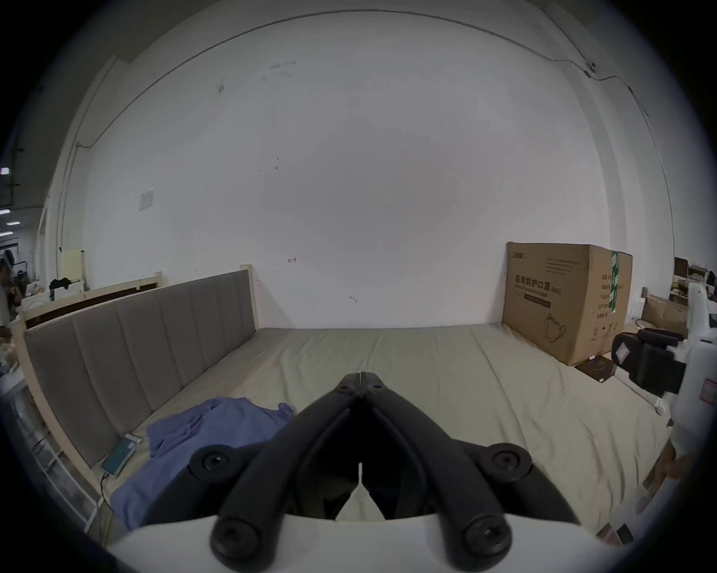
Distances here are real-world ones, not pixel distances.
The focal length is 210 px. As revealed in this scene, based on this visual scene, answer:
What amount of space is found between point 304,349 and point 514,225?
4.447ft

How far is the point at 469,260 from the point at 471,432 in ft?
3.008

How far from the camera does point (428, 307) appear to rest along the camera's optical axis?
1.131 metres

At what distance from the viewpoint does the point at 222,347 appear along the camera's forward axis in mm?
792

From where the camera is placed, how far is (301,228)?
1.081m

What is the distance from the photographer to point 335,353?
2.834 feet

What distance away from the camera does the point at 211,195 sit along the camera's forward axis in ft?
3.463

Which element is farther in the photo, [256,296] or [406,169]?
[256,296]

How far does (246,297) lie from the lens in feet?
3.404

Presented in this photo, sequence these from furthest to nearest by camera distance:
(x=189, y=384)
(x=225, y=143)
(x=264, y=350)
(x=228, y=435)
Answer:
(x=225, y=143) → (x=264, y=350) → (x=189, y=384) → (x=228, y=435)

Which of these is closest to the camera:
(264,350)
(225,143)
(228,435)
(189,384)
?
(228,435)

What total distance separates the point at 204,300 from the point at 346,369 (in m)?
0.626

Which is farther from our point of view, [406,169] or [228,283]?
[406,169]

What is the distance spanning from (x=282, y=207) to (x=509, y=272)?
4.453ft

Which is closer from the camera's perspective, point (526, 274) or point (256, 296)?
point (526, 274)

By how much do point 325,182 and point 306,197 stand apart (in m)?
0.128

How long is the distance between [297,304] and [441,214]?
0.928 metres

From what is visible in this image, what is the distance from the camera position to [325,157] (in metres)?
1.006

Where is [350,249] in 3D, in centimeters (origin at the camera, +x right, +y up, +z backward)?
(-4.3, 20.1, -109.2)

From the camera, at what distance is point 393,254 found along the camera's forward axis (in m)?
1.089

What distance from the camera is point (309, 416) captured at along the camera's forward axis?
0.071m

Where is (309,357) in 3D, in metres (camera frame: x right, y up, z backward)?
(-0.199, -0.287, -0.819)

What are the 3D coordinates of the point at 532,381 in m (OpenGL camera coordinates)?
(0.599, -0.324, -0.525)
